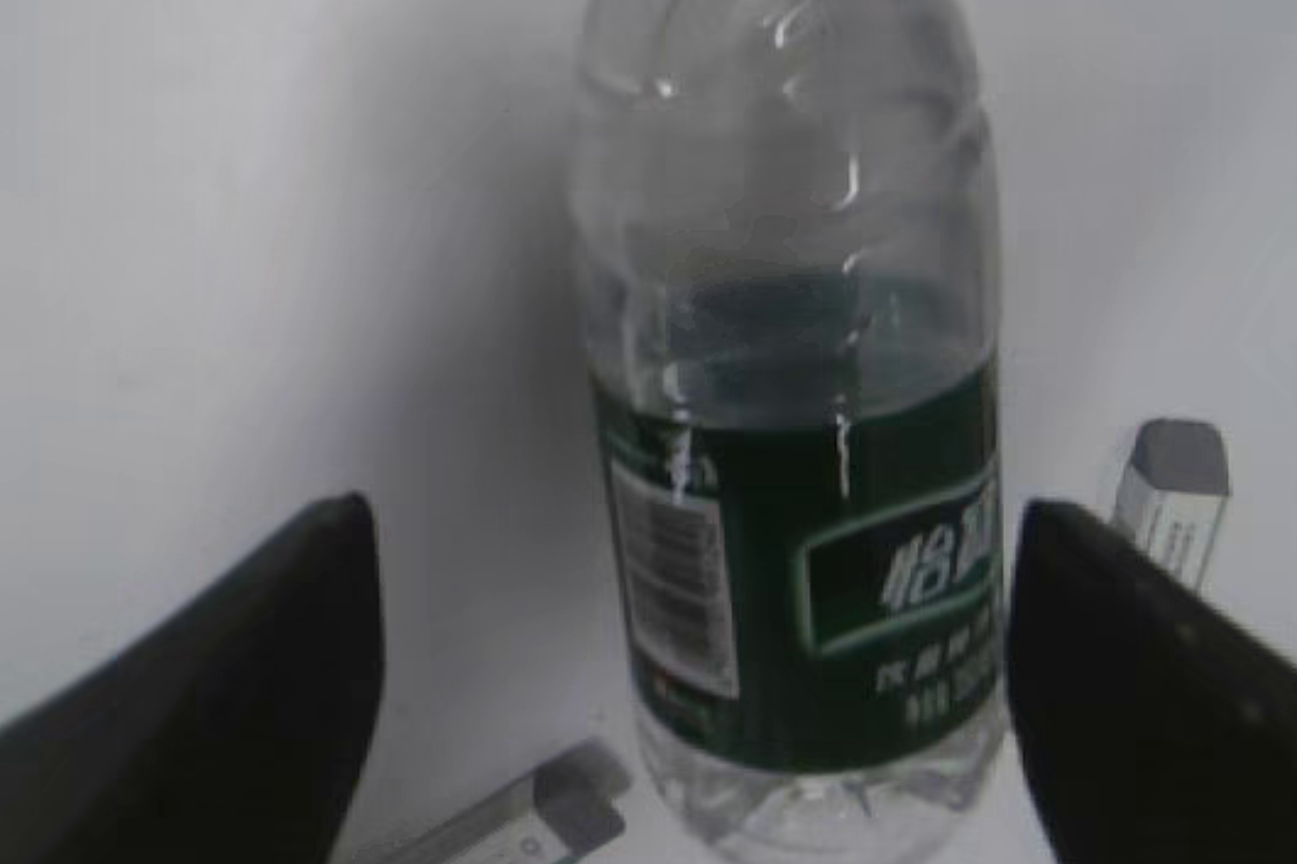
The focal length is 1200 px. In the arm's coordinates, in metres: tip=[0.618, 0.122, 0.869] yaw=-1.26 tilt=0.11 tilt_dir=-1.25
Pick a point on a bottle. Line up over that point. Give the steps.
Bottle: pixel (781, 187)
Going straight down, the gripper lands at: (652, 416)
Gap right in the picture ≈ 0.016 m
Gap up in the picture ≈ 0.031 m
Picture right, in the arm's axes = (cos(yaw), sin(yaw)) = (cos(-1.26), sin(-1.26)) = (0.306, -0.952)
Picture up, in the arm's axes = (-sin(yaw), cos(yaw)) = (0.952, 0.306)
Move = gap right × picture right + gap up × picture up = 0.016 × (0.306, -0.952) + 0.031 × (0.952, 0.306) = (0.034, -0.006) m
Goal = tip + move = (0.618, 0.122) + (0.034, -0.006) = (0.652, 0.116) m
Distance to move = √(0.034² + (-0.006)²) = 0.035 m
Lined up to begin with (within 0.02 m)? 0.035 ≥ 0.02, so no
